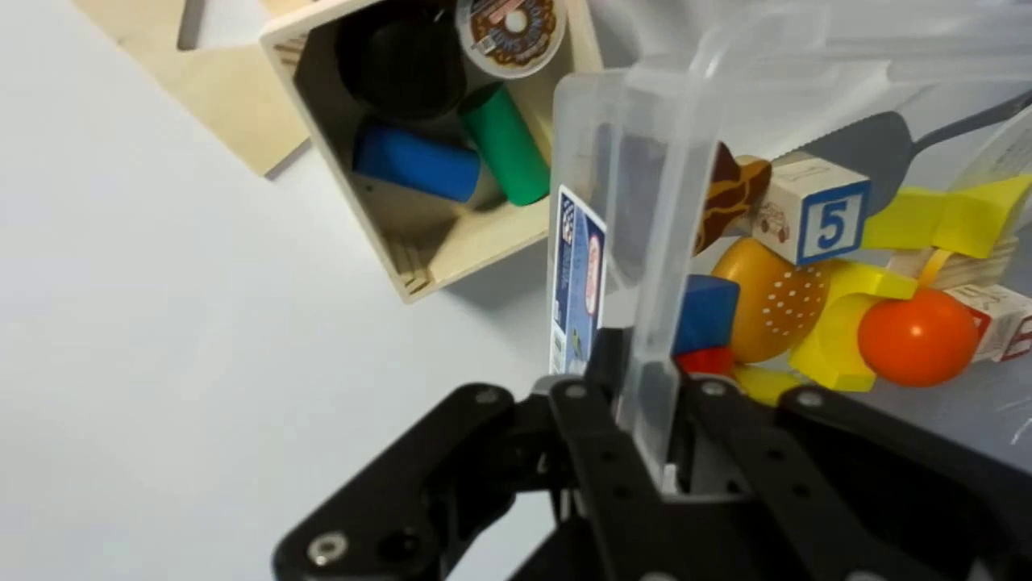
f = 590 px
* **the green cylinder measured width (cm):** 2.8
